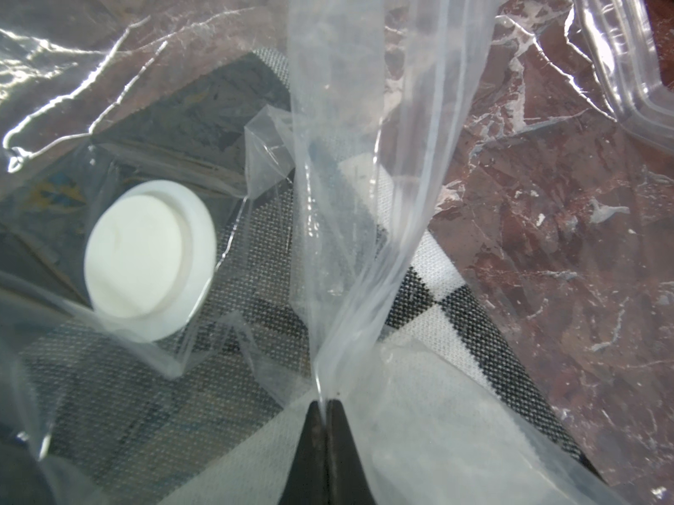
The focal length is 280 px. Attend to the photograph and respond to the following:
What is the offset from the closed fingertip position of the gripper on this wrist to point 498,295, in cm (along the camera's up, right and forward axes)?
(2.8, 8.9, 5.8)

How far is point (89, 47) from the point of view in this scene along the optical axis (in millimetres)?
174

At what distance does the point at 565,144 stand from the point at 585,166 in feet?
0.055

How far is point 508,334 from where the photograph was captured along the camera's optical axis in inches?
5.87

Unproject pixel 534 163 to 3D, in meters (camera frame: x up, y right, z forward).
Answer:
(0.050, 0.119, 0.176)

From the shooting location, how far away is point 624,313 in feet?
0.513

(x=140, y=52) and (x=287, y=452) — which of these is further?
(x=140, y=52)

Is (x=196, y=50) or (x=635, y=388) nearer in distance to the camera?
(x=635, y=388)

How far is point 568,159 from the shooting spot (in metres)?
0.179

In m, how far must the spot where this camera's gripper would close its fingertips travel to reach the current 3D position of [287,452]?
0.047

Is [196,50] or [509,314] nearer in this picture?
[509,314]

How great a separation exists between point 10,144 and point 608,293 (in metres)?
0.344

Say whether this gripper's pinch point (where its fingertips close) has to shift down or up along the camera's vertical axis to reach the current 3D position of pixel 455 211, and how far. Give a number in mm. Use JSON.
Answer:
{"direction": "up", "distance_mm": 71}

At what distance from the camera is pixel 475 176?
0.171 meters

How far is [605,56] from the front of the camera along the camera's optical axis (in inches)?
7.91

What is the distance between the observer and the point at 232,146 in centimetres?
16.1

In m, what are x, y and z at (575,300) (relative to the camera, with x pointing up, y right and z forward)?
(-0.024, 0.126, 0.157)

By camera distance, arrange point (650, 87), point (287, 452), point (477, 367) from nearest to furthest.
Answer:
point (287, 452)
point (477, 367)
point (650, 87)

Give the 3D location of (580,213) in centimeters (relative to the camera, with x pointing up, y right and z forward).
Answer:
(2.1, 14.0, 17.0)

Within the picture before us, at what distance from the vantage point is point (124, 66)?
0.172m

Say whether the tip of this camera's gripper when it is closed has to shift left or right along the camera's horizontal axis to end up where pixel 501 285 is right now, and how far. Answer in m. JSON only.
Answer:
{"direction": "right", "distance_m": 0.092}

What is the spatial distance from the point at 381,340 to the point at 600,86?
215 millimetres

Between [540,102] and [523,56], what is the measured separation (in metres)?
0.035

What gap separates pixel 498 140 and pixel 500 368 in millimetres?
125

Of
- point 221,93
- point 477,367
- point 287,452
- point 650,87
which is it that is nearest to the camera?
point 287,452

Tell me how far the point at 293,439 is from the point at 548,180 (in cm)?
19.3

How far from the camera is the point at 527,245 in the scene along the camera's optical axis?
162 mm
